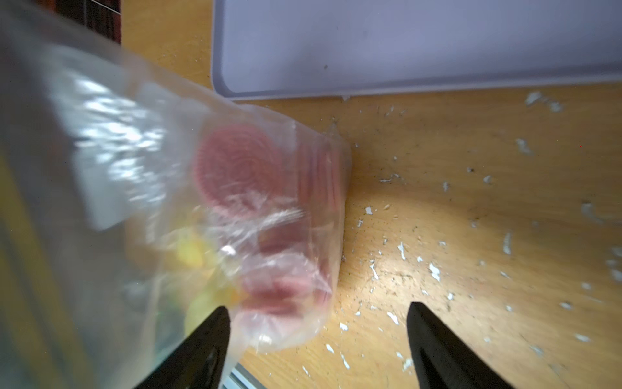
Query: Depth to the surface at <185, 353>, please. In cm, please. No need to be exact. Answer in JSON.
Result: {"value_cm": 7}
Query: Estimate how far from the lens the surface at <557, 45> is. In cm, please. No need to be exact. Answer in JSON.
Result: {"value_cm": 11}
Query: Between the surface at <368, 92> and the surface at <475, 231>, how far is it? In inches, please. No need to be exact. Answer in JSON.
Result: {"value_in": 5}
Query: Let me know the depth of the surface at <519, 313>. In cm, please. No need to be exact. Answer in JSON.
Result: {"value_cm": 13}
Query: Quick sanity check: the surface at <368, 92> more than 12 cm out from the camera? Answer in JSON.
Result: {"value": true}
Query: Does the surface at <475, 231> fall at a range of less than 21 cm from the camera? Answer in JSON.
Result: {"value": true}
